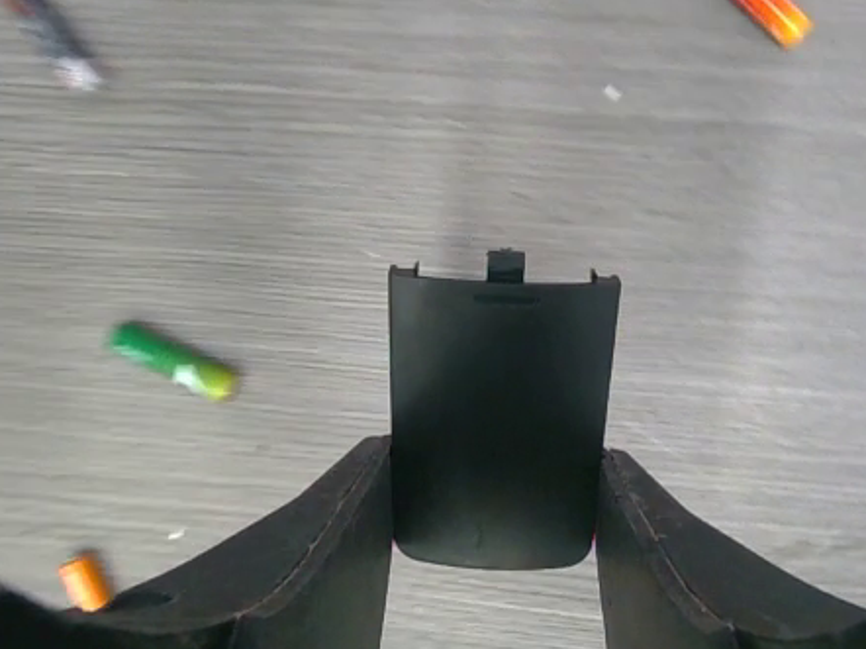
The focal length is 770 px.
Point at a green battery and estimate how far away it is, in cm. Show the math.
Pixel: (134, 342)
Edge pixels: (115, 331), (234, 391)
Apparent size = √((234 - 115)² + (391 - 331)²) = 133 px
True size ≈ 4.4 cm
Depth = focal length × true size / apparent size = 770 × 4.4 / 133 = 25.5 cm
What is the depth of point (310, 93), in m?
0.24
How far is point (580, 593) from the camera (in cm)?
26.7
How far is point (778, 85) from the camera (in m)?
0.24
